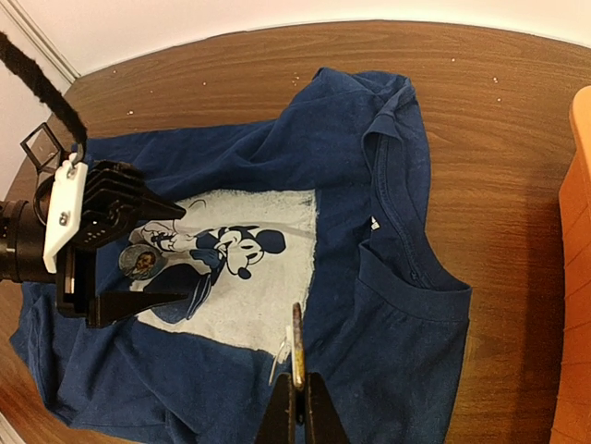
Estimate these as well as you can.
From this vantage point, how far off is the point at (425, 105)? Answer: 30.3 centimeters
Depth check: is the point at (39, 256) in front of the point at (428, 76) from the camera's point of view? Return a boolean. Answer: true
What's the distance to the point at (150, 30) from the camera position? Answer: 50.5 centimeters
